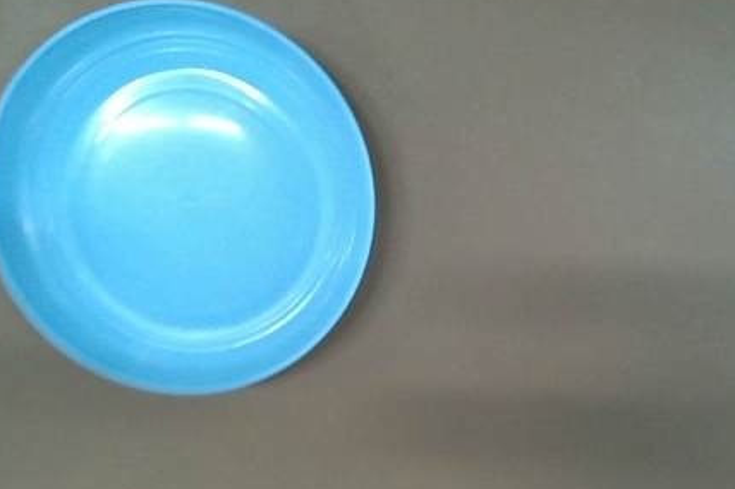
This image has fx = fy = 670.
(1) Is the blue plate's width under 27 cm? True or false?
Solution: true
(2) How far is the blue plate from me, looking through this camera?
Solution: I'd estimate 35.3 cm.
